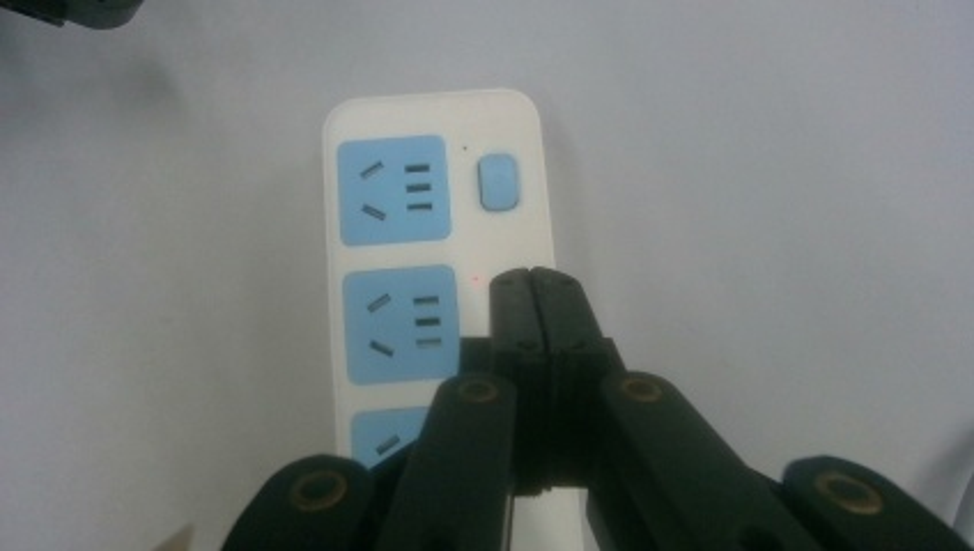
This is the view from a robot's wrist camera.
Q: What gripper opening do I need for the blue switch?
A: Approx. 0.012 metres
Q: Camera-to-blue switch range?
A: Approx. 0.158 metres
Q: In the real world, how long is the blue switch?
A: Approx. 0.018 metres
